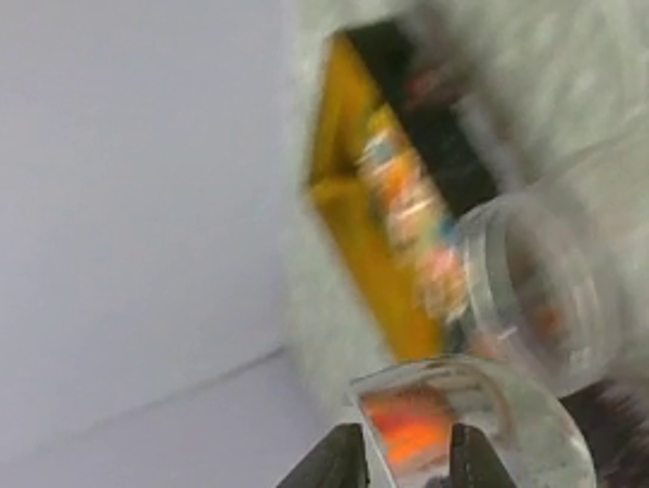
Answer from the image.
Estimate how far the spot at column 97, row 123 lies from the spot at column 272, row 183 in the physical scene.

19 centimetres.

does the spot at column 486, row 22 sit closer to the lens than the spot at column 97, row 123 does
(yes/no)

Yes.

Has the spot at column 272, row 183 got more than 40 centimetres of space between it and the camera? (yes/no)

Yes.

